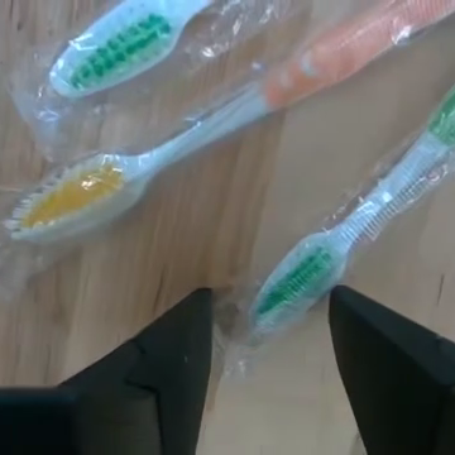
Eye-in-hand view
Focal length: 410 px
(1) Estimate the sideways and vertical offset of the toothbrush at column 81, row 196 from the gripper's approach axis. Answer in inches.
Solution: The gripper should go 2.0 in left and 1.1 in up.
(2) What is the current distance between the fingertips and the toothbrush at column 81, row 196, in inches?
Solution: Something like 2.3 in.
